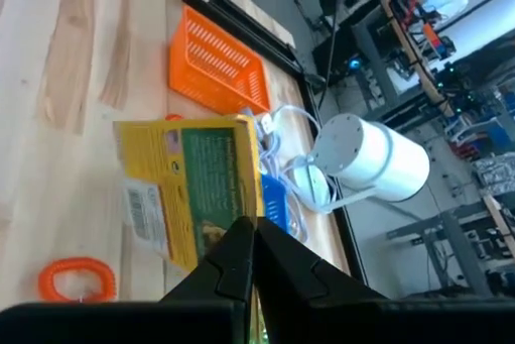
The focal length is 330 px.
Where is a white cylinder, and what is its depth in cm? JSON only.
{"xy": [363, 152], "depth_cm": 43.7}
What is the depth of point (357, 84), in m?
3.464
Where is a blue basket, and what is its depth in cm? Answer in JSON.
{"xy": [275, 202], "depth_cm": 37.9}
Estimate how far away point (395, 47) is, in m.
3.251
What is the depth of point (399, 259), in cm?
294.8
